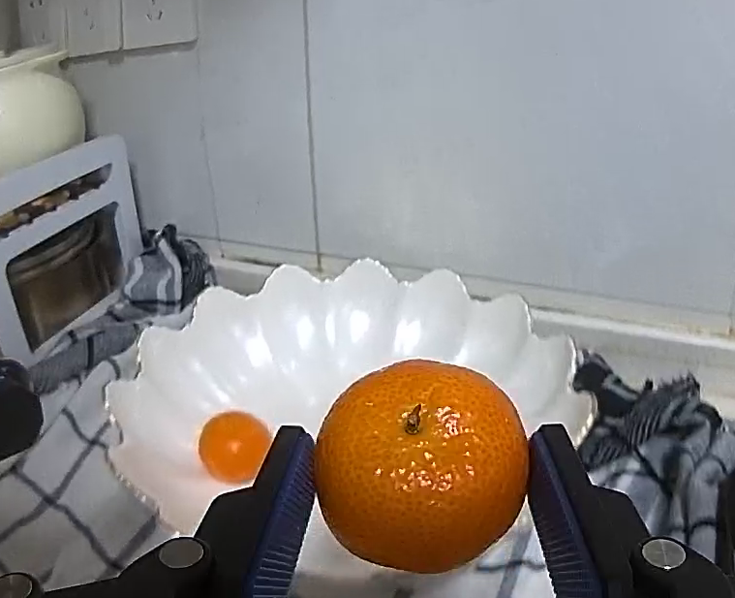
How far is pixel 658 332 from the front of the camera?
41.4 centimetres

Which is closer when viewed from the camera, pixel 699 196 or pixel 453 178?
pixel 699 196

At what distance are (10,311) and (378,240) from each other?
308mm

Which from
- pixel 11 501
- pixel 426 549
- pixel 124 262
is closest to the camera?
pixel 426 549

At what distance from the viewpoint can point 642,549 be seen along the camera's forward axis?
0.230ft

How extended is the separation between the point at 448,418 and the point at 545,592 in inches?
8.84

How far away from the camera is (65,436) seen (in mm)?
388

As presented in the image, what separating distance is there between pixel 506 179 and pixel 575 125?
0.065 meters

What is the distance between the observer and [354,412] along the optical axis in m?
0.119

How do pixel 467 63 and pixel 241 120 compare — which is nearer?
pixel 467 63

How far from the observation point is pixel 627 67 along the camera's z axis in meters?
0.346

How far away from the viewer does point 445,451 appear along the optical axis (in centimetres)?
10.9

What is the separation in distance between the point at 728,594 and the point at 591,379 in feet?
1.188

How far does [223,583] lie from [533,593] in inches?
10.10

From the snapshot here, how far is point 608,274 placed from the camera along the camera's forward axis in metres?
0.420

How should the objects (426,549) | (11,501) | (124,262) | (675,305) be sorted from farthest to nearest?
(124,262)
(675,305)
(11,501)
(426,549)

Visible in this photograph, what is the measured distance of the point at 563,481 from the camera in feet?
0.307

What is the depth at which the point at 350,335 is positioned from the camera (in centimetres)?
45.4

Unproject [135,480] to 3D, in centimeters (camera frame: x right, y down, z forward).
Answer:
(-12.0, 9.3, 28.1)

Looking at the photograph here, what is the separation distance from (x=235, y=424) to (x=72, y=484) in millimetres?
134

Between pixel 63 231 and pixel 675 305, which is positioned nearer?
pixel 675 305

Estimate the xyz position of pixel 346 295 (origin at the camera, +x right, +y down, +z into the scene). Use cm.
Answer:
(-1.6, -0.3, 46.2)

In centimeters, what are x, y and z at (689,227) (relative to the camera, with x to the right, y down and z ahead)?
(22.7, -5.0, 37.7)
